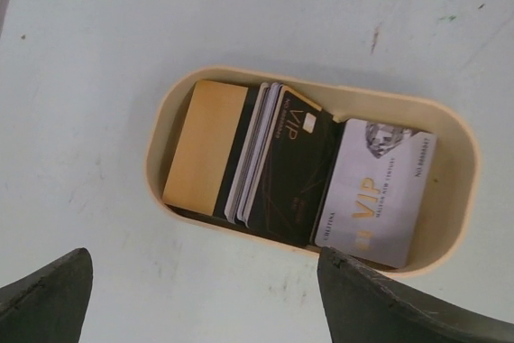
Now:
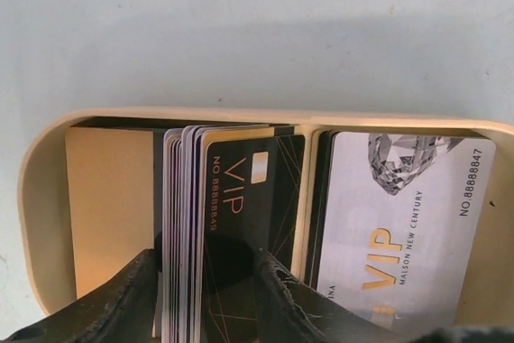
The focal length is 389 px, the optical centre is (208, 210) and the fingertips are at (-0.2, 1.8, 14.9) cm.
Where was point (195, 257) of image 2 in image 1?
[261, 155]
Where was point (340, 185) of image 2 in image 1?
[346, 148]
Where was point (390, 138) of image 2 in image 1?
[379, 125]
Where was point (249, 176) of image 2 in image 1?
[302, 123]
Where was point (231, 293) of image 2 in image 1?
[277, 188]
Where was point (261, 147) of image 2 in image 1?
[313, 112]
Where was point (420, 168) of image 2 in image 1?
[394, 144]
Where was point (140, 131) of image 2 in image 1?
[241, 86]
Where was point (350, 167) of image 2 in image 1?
[354, 138]
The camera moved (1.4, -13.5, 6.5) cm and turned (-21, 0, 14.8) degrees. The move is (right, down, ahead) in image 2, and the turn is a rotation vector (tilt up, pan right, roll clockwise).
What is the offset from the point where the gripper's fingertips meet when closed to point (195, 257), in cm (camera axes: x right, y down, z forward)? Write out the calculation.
Same point in image 1: (261, 155)
Lens distortion: small
With the camera's turn undone = (261, 155) rotated by (21, 0, -14.8) degrees = (230, -19)
Parallax in y = -19 - 257 = -276 px
Pixels from centre = -19 - 210 = -229 px
Depth = (focal length * move down - pixels from centre * move ahead) / parallax = (389 * (-13.5) - (-229) * 6.5) / (-276) = (-5251.5 - (-1488.5)) / (-276) = -3763 / (-276) = 13.6 cm
Right of the camera = (x - centre x) * depth / focal length = (195 - 208) * 13.6 / 389 = -0.5 cm
Down from the camera = (y - centre y) * depth / focal length = (257 - 210) * 13.6 / 389 = 1.6 cm
From the fingertips = (right, down, depth) - fingertips = (-0.5, 1.6, 13.6) - (-0.2, 1.8, 14.9) = (-0.3, -0.2, -1.3) cm
Would the fingertips close on that exact spot? maybe
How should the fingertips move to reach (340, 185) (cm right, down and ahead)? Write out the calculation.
Same point in image 1: (346, 148)
Lens distortion: small
With the camera's turn undone = (346, 148) rotated by (21, 0, -14.8) degrees = (324, -55)
Parallax in y = -55 - 185 = -240 px
Pixels from centre = -55 - 210 = -265 px
Depth = (focal length * move down - pixels from centre * move ahead) / parallax = (389 * (-13.5) - (-265) * 6.5) / (-240) = (-5251.5 - (-1722.5)) / (-240) = -3529 / (-240) = 14.7 cm
Right of the camera = (x - centre x) * depth / focal length = (340 - 208) * 14.7 / 389 = 5.0 cm
Down from the camera = (y - centre y) * depth / focal length = (185 - 210) * 14.7 / 389 = -0.9 cm
From the fingertips = (right, down, depth) - fingertips = (5.0, -0.9, 14.7) - (-0.2, 1.8, 14.9) = (5.2, -2.7, -0.2) cm
Would the fingertips close on that exact spot? no
